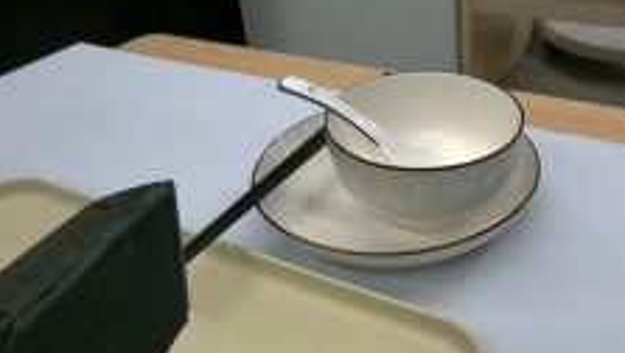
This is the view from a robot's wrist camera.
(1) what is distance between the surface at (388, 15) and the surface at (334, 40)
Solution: 19.8 cm
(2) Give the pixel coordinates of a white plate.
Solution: (306, 211)
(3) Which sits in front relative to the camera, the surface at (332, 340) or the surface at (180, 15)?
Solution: the surface at (332, 340)
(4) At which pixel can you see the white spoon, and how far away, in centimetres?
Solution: (346, 116), 35.9 cm
